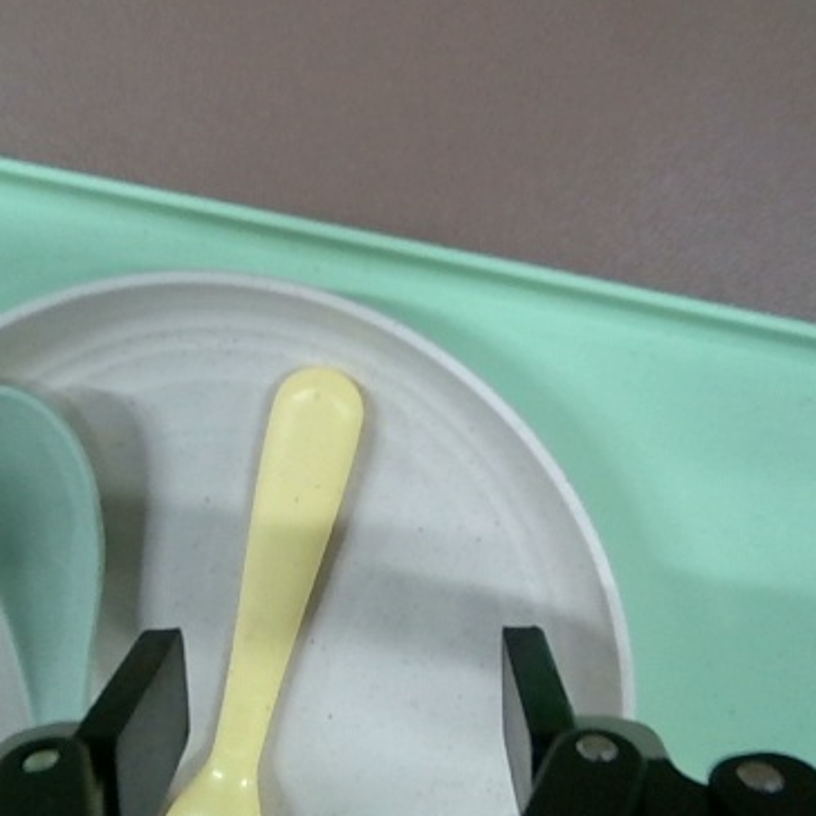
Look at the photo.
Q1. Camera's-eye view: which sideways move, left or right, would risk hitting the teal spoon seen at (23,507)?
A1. Left

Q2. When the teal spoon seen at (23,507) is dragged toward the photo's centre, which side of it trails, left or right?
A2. Left

